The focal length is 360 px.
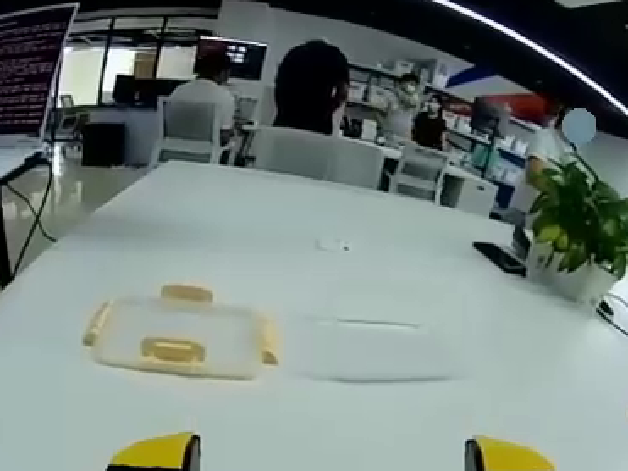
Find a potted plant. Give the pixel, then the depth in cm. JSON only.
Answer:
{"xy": [586, 221], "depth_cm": 63.6}

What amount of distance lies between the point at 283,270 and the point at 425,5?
5.482 m

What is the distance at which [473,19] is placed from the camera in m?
3.506

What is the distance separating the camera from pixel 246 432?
0.253 m

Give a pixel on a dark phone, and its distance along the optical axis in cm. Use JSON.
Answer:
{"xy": [498, 260], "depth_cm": 80.0}

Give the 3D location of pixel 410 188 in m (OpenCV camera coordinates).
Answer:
(0.888, -0.444, 3.234)

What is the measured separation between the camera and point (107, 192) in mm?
3213

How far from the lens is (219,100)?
2.254 meters

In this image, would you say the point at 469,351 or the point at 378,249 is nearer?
the point at 469,351

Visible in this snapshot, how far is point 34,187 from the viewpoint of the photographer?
2.967 m

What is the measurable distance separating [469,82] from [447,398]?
615.1 centimetres

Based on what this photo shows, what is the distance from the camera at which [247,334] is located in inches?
14.10

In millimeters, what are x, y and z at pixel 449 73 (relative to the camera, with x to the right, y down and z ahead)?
(2197, -2771, 5268)

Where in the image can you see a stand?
[0,232]

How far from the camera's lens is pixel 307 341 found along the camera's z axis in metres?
0.385

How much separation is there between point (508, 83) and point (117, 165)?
6.122 metres

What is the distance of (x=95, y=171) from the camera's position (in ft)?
12.456

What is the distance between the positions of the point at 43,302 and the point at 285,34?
5.778 metres

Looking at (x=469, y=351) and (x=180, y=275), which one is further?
(x=180, y=275)

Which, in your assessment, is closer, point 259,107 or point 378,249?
point 378,249
